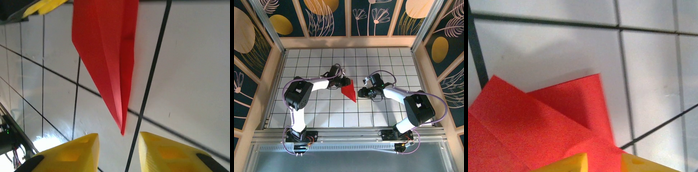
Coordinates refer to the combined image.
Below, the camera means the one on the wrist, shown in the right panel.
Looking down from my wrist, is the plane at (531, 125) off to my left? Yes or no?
Yes.
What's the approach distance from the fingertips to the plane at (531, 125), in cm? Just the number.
0.8
